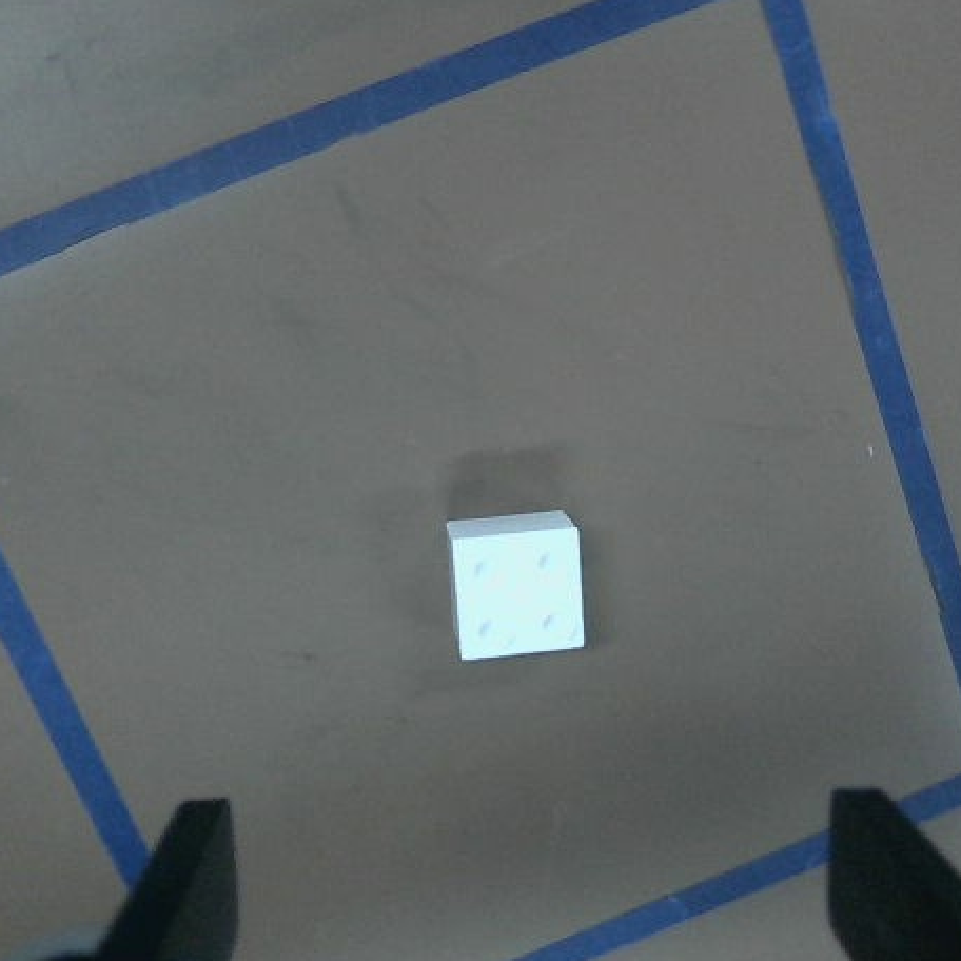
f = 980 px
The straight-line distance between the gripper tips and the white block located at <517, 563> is 88 millimeters.
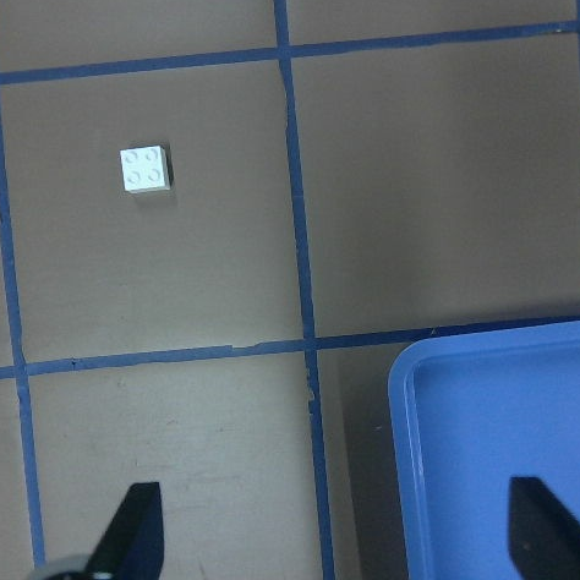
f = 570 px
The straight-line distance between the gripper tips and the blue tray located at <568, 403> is 377 millimeters.
